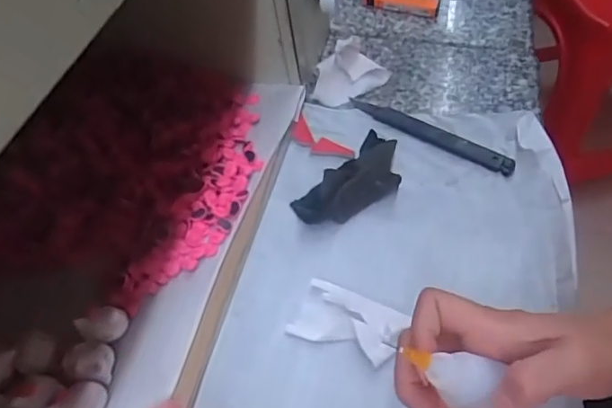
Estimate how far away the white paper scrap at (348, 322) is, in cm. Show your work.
Edge pixels: (301, 305), (396, 345)
Actual size across the line of sight ≈ 6.4 cm
Apparent size = √((396 − 301)² + (345 − 305)²) = 103 px
Focal length ≈ 520 px
Distance from the camera = focal length × actual size ÷ apparent size = 520 × 6.4 ÷ 103 = 32.3 cm
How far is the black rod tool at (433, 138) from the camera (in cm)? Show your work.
Edge pixels: (350, 100), (515, 169)
Actual size across the line of sight ≈ 14.4 cm
Apparent size = √((515 − 350)² + (169 − 100)²) = 179 px
Distance from the camera = focal length × actual size ÷ apparent size = 520 × 14.4 ÷ 179 = 41.8 cm
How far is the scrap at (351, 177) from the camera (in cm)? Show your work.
Edge pixels: (304, 222), (396, 141)
Actual size across the line of sight ≈ 9.2 cm
Apparent size = √((396 − 304)² + (222 − 141)²) = 123 px
Distance from the camera = focal length × actual size ÷ apparent size = 520 × 9.2 ÷ 123 = 38.9 cm
